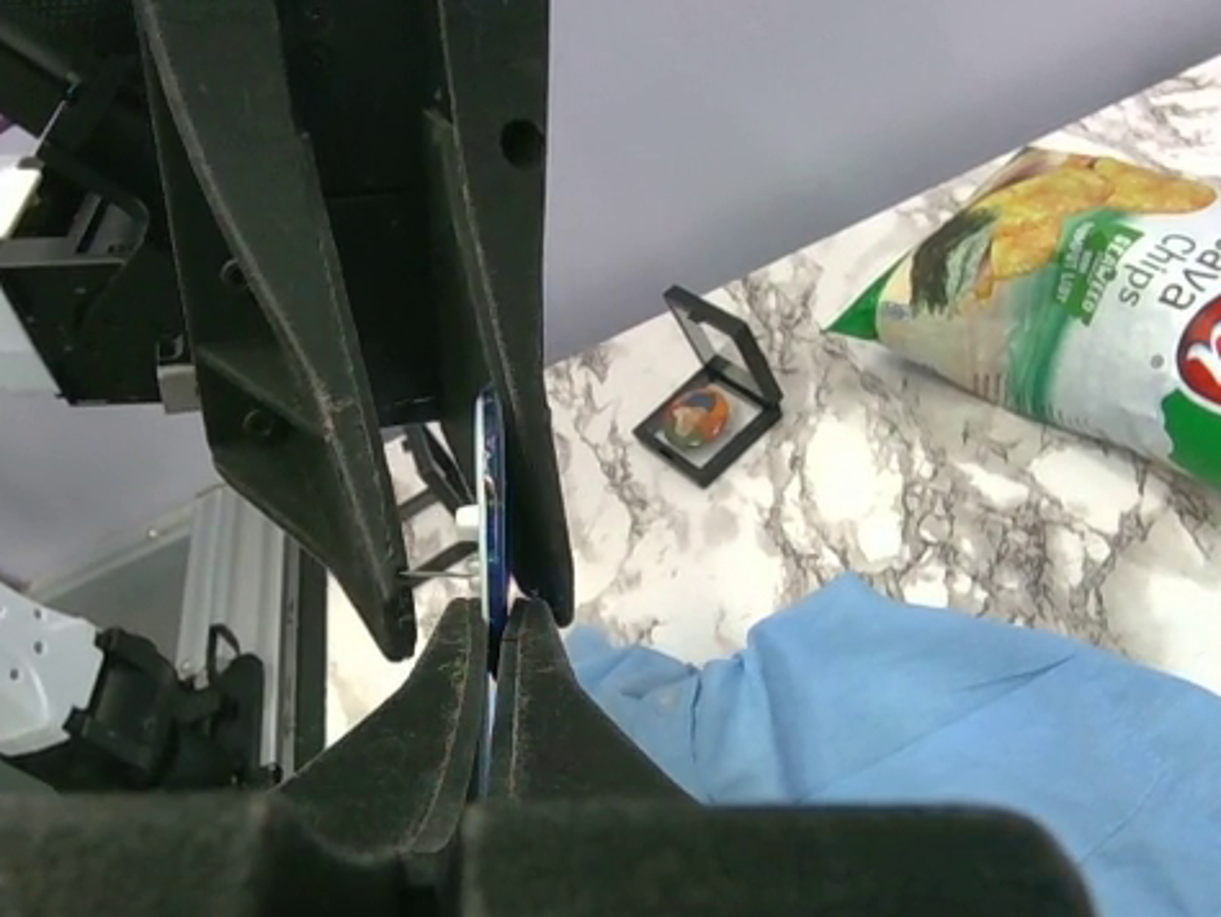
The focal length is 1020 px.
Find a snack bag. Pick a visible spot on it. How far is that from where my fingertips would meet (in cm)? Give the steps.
Where the fingertips would meet: pixel (503, 623), depth ≈ 14.9 cm
Snack bag: pixel (1160, 315), depth ≈ 44.4 cm
Forward = object depth - fingertip depth = 44.4 - 14.9 = 29.5 cm
Right of the fingertips ≈ 27.9 cm
Down from the fingertips ≈ -9.7 cm
Total distance = √(forward² + right² + down²) = √(29.5² + 27.9² + (-9.7)²) = 41.7 cm
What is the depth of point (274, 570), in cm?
75.1
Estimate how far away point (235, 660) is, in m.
0.688
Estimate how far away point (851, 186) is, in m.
0.719
